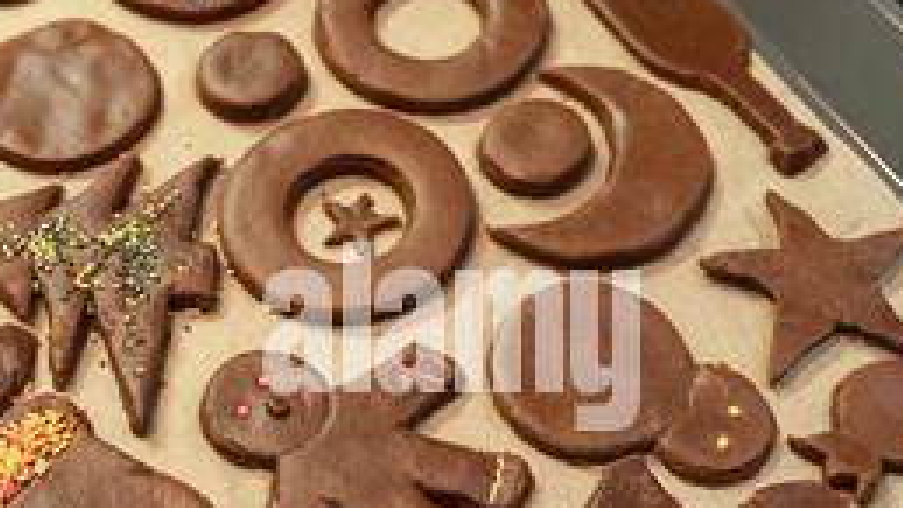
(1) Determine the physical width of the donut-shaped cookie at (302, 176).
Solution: around 78 millimetres
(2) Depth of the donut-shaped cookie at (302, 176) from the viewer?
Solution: around 868 millimetres
